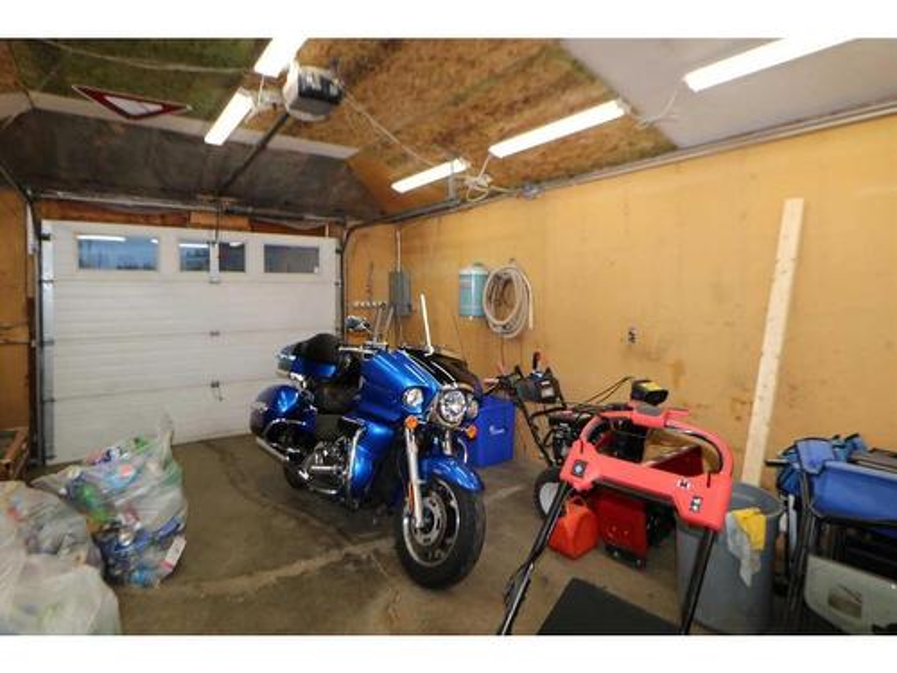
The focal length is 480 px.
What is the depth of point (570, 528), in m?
2.658
